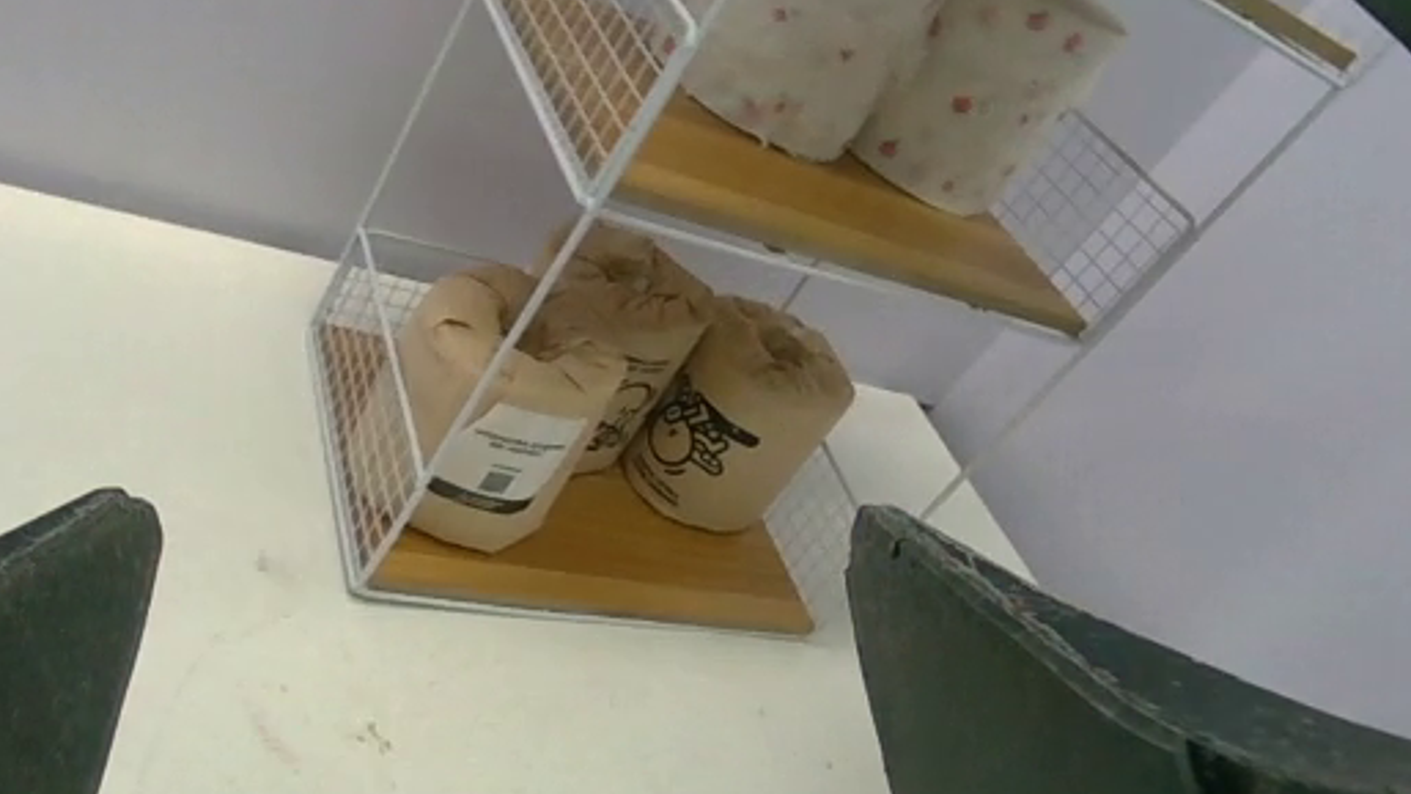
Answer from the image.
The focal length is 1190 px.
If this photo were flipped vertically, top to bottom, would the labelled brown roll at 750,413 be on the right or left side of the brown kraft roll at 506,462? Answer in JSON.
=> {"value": "right"}
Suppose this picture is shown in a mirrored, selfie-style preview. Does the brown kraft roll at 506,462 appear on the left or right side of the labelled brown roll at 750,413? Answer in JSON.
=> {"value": "right"}
